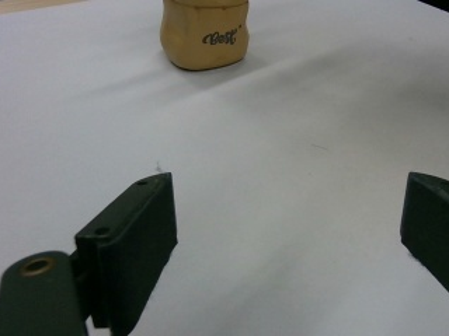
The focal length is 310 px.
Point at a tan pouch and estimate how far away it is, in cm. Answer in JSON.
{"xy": [204, 32], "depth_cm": 26.2}
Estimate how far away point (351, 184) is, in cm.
21.7
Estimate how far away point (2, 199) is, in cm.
17.6
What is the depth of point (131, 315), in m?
0.07
